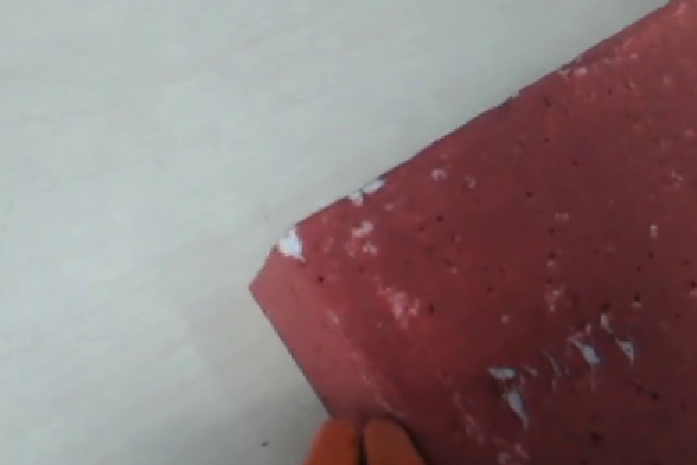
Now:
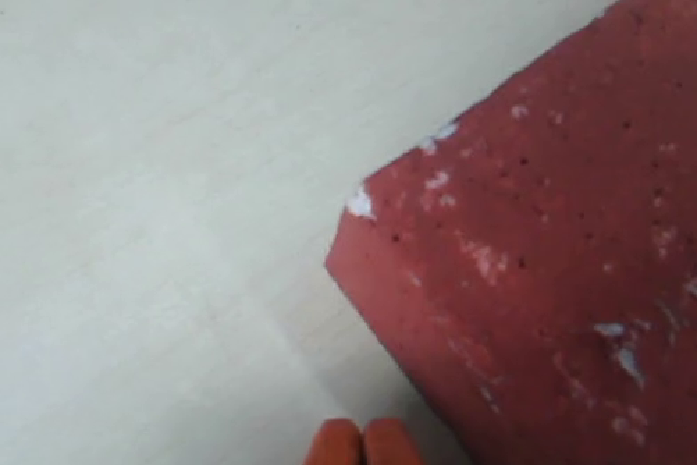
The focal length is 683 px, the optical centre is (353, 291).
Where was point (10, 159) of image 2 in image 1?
[76, 45]
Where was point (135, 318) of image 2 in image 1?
[181, 204]
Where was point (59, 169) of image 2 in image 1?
[120, 61]
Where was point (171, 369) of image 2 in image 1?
[210, 254]
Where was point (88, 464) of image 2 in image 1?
[129, 328]
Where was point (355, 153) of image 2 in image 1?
[384, 89]
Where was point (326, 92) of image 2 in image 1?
[363, 31]
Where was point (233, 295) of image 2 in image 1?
[269, 197]
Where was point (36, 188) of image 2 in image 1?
[99, 75]
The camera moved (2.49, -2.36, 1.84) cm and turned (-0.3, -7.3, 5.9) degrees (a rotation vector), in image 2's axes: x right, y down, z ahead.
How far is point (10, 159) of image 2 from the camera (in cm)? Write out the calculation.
Match in image 1: (76, 45)
Lens distortion: small
Corrected for the turn = (76, 45) rotated by (0.3, 7.3, -5.9) degrees = (150, 76)
Parallax in x = 150 - 10 = 140 px
Pixels from centre = 150 - 353 = -203 px
Depth = (focal length × move right - pixels from centre × move ahead) / parallax = (683 × 2.49 - (-203) × 1.84) / 140 = (1700.67 - (-373.52)) / 140 = 2074.19 / 140 = 14.8 cm
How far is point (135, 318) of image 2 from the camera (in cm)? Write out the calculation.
Match in image 1: (181, 204)
Lens distortion: small
Corrected for the turn = (181, 204) rotated by (0.3, 7.3, -5.9) degrees = (263, 216)
Parallax in x = 263 - 135 = 128 px
Pixels from centre = 263 - 353 = -90 px
Depth = (focal length × move right - pixels from centre × move ahead) / parallax = (683 × 2.49 - (-90) × 1.84) / 128 = (1700.67 - (-165.6)) / 128 = 1866.27 / 128 = 14.6 cm
